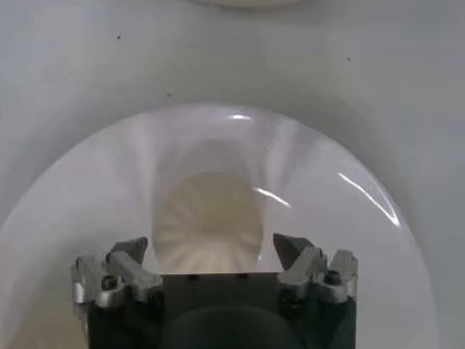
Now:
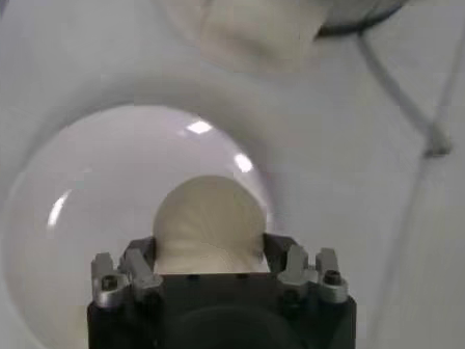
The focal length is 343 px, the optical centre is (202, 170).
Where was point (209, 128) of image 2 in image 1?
[252, 112]
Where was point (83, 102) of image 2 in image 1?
[49, 141]
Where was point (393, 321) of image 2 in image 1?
out of view
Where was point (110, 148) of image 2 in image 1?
[109, 196]
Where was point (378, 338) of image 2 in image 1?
out of view
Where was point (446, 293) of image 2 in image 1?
out of view
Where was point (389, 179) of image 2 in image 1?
out of view
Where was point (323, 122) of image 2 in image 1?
[418, 48]
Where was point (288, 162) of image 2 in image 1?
[388, 126]
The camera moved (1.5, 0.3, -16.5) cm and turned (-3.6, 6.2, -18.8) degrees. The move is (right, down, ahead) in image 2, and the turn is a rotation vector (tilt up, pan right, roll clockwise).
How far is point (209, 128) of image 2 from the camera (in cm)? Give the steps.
Match in image 1: (252, 112)
Lens distortion: small
With the camera's turn undone = (252, 112) rotated by (3.6, -6.2, 18.8) degrees = (235, 104)
Shift in x = 235 - 209 = 26 px
Pixels from centre = 235 - 202 = 33 px
Depth = (focal length · move right - pixels from centre · move ahead) / shift = (343 · 1.5 - 33 · (-16.5)) / 26 = (514.5 - (-544.5)) / 26 = 1059 / 26 = 40.7 cm
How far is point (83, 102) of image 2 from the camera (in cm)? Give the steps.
Match in image 1: (49, 141)
Lens distortion: small
With the camera's turn undone = (49, 141) rotated by (3.6, -6.2, 18.8) degrees = (23, 60)
Shift in x = 23 - 83 = -60 px
Pixels from centre = 23 - 202 = -179 px
Depth = (focal length · move right - pixels from centre · move ahead) / shift = (343 · 1.5 - (-179) · (-16.5)) / (-60) = (514.5 - 2953.5) / (-60) = -2439 / (-60) = 40.6 cm
